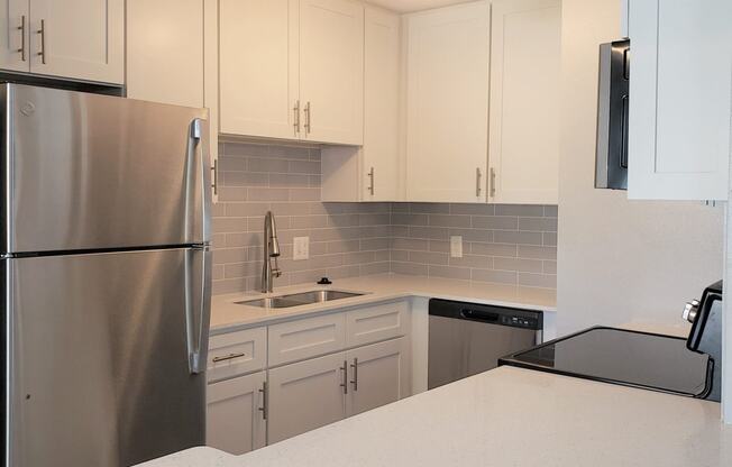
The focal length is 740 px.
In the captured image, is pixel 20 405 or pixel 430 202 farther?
pixel 430 202

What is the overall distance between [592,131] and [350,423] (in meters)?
2.04

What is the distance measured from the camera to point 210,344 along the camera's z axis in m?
2.76

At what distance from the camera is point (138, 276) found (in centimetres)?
233

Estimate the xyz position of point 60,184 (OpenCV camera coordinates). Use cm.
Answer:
(-88, -14, 213)

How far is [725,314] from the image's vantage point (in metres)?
1.47

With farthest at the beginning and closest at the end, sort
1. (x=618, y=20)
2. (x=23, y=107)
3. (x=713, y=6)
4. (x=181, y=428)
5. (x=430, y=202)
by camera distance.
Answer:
1. (x=430, y=202)
2. (x=618, y=20)
3. (x=181, y=428)
4. (x=23, y=107)
5. (x=713, y=6)

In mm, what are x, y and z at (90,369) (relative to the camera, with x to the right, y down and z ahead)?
(-828, 410, 2219)

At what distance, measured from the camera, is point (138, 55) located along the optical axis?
108 inches

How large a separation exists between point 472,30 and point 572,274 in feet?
4.66

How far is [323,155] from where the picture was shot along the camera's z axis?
4.06 metres

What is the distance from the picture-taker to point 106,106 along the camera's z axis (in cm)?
224

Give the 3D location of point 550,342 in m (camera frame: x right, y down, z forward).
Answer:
(0.57, 0.34, 2.26)

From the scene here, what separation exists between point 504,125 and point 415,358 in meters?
1.27

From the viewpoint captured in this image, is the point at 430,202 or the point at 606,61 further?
the point at 430,202

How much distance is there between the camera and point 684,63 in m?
1.48

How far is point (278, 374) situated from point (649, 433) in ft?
6.20

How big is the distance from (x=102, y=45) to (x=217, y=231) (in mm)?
1141

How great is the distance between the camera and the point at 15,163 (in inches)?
80.3

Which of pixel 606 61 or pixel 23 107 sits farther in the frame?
pixel 23 107

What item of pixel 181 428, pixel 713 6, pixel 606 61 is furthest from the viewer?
pixel 181 428

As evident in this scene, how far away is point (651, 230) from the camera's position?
2924 millimetres

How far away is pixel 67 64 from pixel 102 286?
810 millimetres
